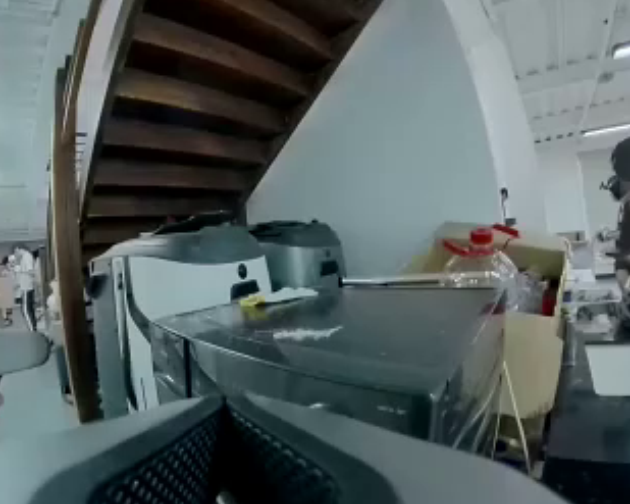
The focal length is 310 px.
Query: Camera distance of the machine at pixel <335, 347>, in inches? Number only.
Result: 15.1
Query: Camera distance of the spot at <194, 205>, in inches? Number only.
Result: 80.5
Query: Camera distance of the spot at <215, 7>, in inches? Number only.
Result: 41.5
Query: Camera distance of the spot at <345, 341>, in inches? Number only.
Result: 16.1
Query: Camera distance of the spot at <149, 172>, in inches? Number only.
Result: 62.4
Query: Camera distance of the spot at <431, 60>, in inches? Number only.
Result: 57.2
